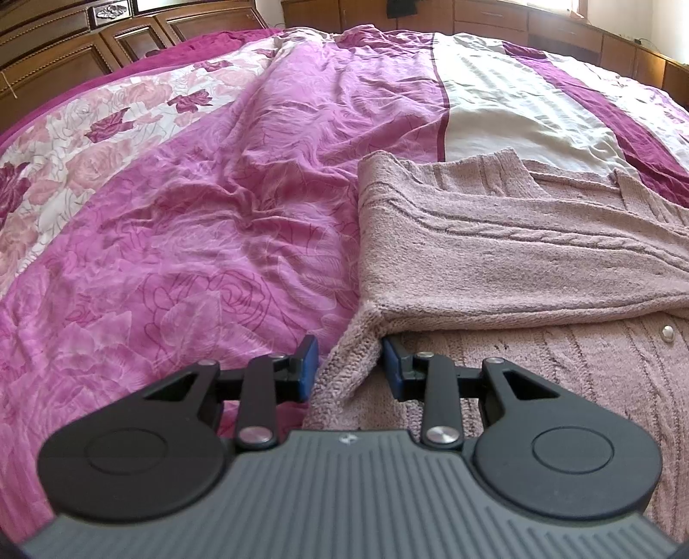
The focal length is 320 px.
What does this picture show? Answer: It shows a two-fingered gripper next to a pale pink knitted garment on a bed with colourful bedding.
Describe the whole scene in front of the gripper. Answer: A pale pink knitted garment is lying on a bed covered with magenta, white and floral bedding. A dark gripper with two blue-tipped fingers reaches in from the bottom, close to the garment's edge. Wooden furniture stands along the back of the room.
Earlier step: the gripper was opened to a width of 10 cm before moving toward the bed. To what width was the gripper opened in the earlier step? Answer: 10 cm
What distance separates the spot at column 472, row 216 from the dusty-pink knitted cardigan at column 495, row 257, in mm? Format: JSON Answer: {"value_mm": 48}
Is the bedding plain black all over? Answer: No, it is magenta and white with floral patterns.
